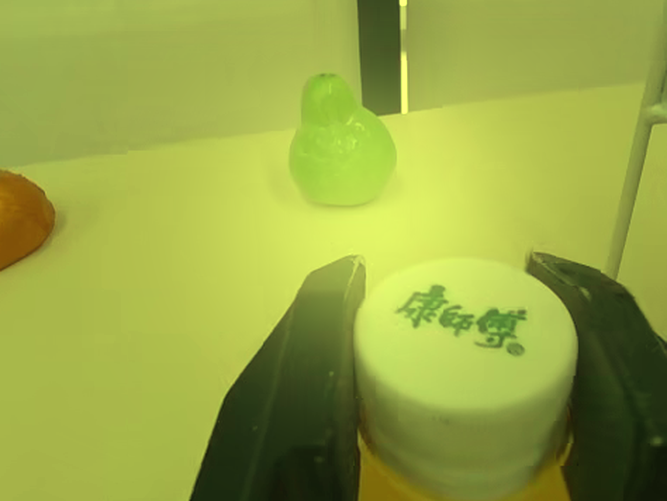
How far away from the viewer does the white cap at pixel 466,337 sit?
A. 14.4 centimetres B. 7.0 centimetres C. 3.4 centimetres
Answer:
B
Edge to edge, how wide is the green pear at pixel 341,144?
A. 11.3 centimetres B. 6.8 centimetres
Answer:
B
